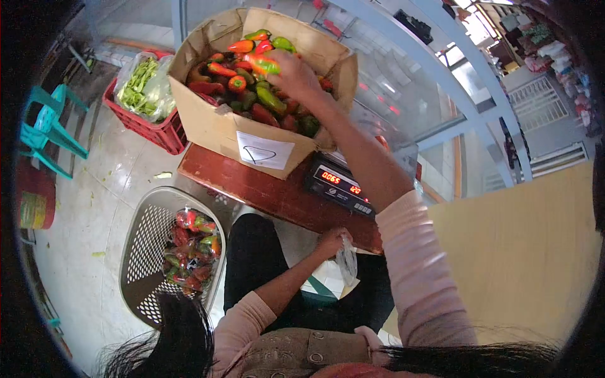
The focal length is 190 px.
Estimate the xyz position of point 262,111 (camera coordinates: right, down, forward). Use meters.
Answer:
(-0.098, -0.150, 0.362)

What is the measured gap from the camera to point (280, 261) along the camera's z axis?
18.50 inches

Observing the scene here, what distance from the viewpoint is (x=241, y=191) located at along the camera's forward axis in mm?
496

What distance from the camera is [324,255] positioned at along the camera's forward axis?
45.6cm

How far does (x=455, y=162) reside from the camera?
156.5 cm

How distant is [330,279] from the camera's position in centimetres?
91.4

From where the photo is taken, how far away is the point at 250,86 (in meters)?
0.40

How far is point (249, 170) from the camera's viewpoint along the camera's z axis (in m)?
0.51

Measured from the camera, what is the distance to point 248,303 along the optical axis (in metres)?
0.33

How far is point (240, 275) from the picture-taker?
42.6 centimetres

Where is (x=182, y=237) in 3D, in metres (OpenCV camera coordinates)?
(-0.549, 0.223, 0.674)

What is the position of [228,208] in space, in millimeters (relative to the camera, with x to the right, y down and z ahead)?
(-391, 111, 860)

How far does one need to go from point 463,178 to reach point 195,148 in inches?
85.11
